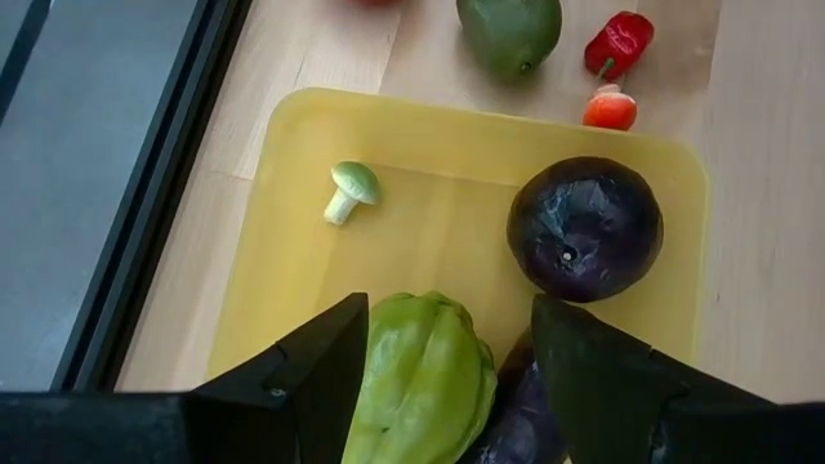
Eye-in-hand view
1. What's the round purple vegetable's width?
Probably around 6 centimeters.
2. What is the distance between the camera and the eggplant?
Around 18 centimeters.
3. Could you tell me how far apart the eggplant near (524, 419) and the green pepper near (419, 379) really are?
Straight line: 5 centimeters.
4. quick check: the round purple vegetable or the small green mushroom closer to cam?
The round purple vegetable, by the look of it.
